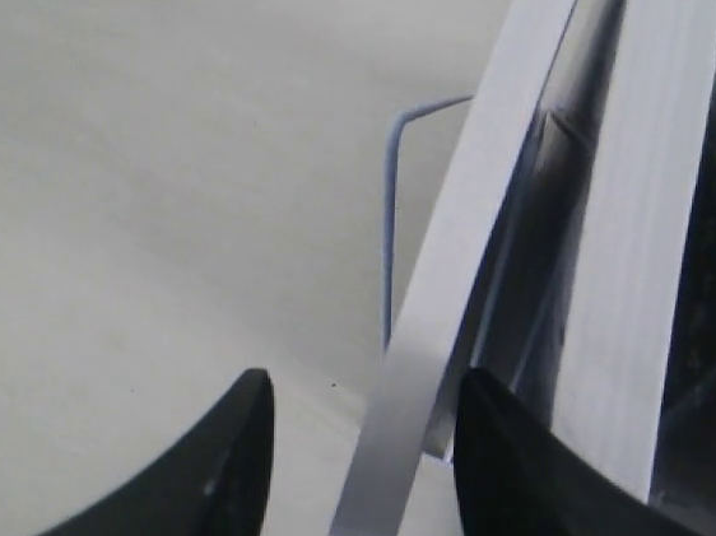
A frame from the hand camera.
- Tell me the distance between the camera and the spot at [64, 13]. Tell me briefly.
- Its depth is about 39.0 cm.
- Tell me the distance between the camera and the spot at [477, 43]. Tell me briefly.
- Its depth is about 34.0 cm.
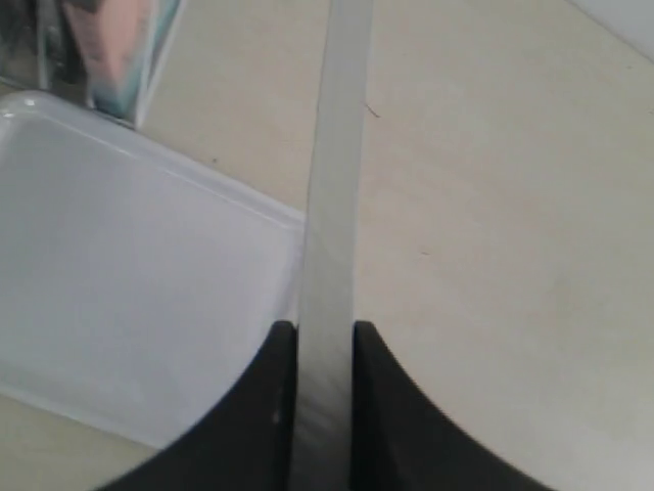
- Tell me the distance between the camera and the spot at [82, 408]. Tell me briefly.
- Its depth is about 34.5 cm.
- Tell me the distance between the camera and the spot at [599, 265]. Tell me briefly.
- Its depth is about 50.0 cm.
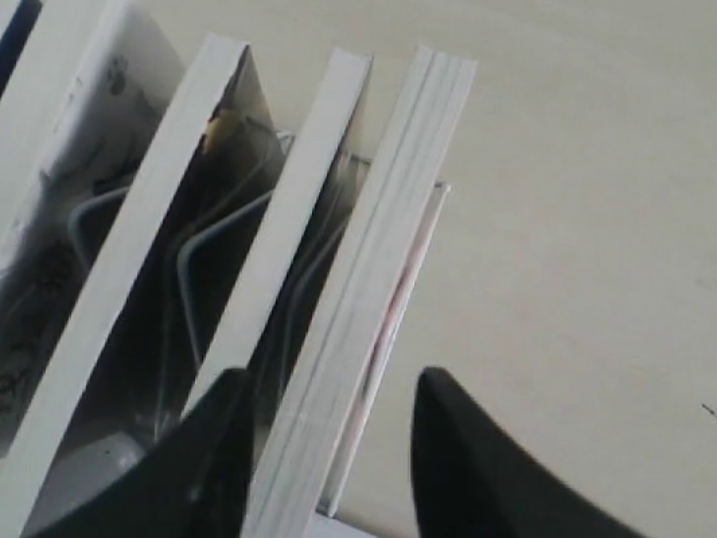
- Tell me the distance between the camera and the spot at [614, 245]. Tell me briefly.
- Its depth is about 36.9 cm.
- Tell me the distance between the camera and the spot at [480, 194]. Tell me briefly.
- Its depth is about 37.7 cm.
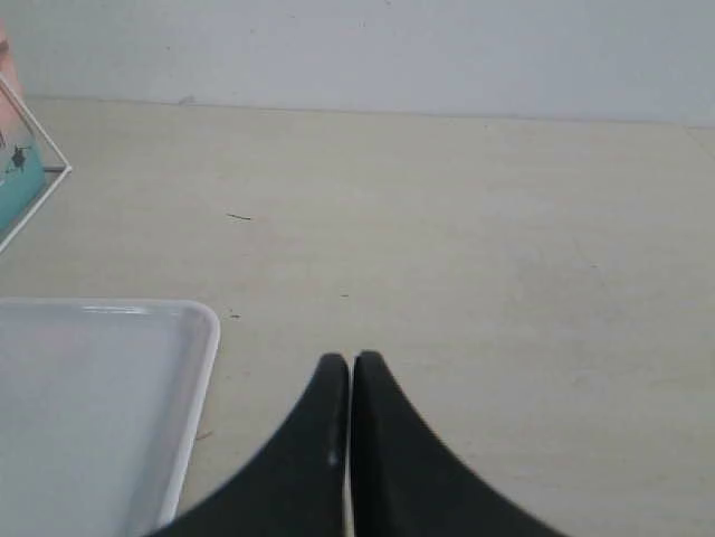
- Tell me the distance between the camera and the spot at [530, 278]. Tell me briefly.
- Its depth is about 42.1 cm.
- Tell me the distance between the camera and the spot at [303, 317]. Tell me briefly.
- Its depth is about 38.0 cm.
